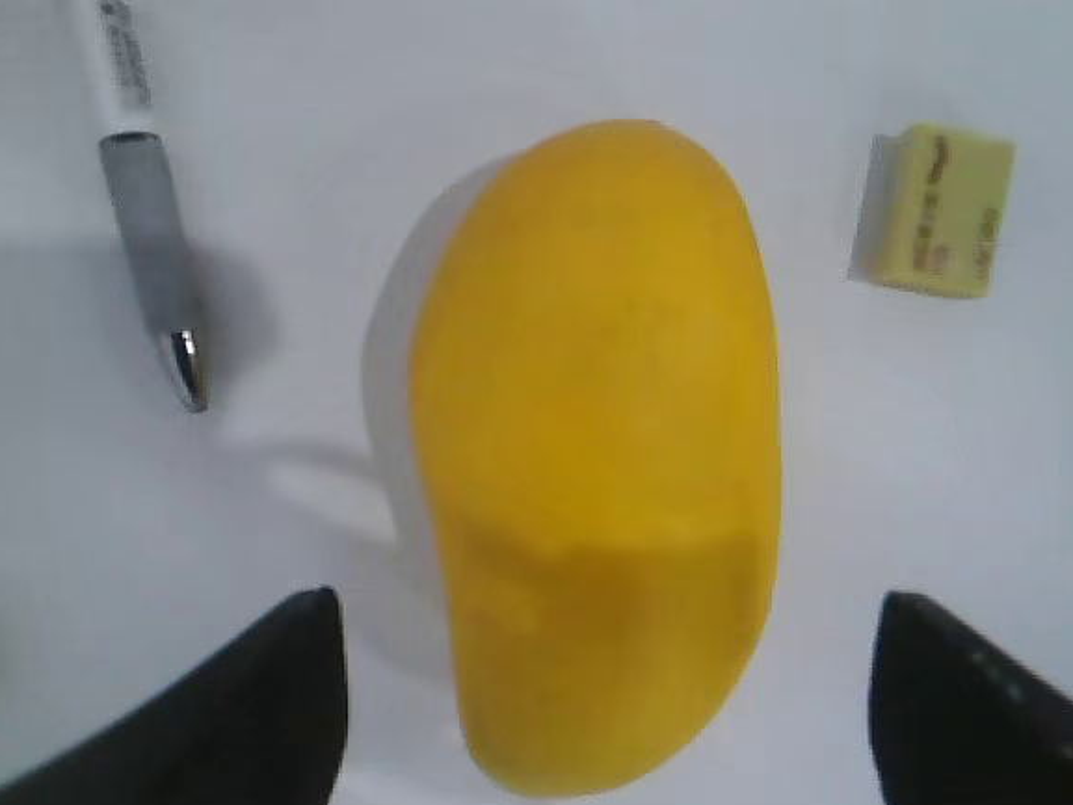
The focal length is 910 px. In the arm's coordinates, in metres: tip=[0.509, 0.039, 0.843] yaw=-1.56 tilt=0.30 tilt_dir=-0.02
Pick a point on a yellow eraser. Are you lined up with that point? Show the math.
Yellow eraser: pixel (938, 209)
Going straight down, the gripper lands at: (603, 626)
Error right in the image ~ 0.067 m
Error up in the image ~ 0.072 m
Image right, in the arm's axes = (cos(yaw), sin(yaw)) = (cos(-1.56), sin(-1.56)) = (0.011, -1.000)
Image up, in the arm's axes = (-sin(yaw), cos(yaw)) = (1.000, 0.011)
Move = error right * image right + error up * image up = 0.067 * (0.011, -1.000) + 0.072 * (1.000, 0.011) = (0.073, -0.066) m
Target = tip + move = (0.509, 0.039) + (0.073, -0.066) = (0.582, -0.027) m
Length of the move = sqrt(0.073**2 + (-0.066)**2) = 0.098 m
Lined up (within 0.02 m)? 0.098 >= 0.02, so no
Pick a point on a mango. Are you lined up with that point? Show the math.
Mango: pixel (596, 445)
Going straight down, the gripper lands at: (603, 626)
Error right in the image ~ -0.002 m
Error up in the image ~ 0.029 m
Image right, in the arm's axes = (cos(yaw), sin(yaw)) = (cos(-1.56), sin(-1.56)) = (0.011, -1.000)
Image up, in the arm's axes = (-sin(yaw), cos(yaw)) = (1.000, 0.011)
Move = error right * image right + error up * image up = -0.002 * (0.011, -1.000) + 0.029 * (1.000, 0.011) = (0.029, 0.002) m
Target = tip + move = (0.509, 0.039) + (0.029, 0.002) = (0.538, 0.041) m
Length of the move = sqrt(0.029**2 + 0.002**2) = 0.029 m
Lined up (within 0.02 m)? 0.029 >= 0.02, so no
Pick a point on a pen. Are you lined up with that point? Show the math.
Pen: pixel (144, 203)
Going straight down, the gripper lands at: (603, 626)
Error right in the image ~ -0.088 m
Error up in the image ~ 0.071 m
Image right, in the arm's axes = (cos(yaw), sin(yaw)) = (cos(-1.56), sin(-1.56)) = (0.011, -1.000)
Image up, in the arm's axes = (-sin(yaw), cos(yaw)) = (1.000, 0.011)
Move = error right * image right + error up * image up = -0.088 * (0.011, -1.000) + 0.071 * (1.000, 0.011) = (0.070, 0.089) m
Target = tip + move = (0.509, 0.039) + (0.070, 0.089) = (0.579, 0.128) m
Length of the move = sqrt(0.070**2 + 0.089**2) = 0.113 m
Lined up (within 0.02 m)? 0.113 >= 0.02, so no
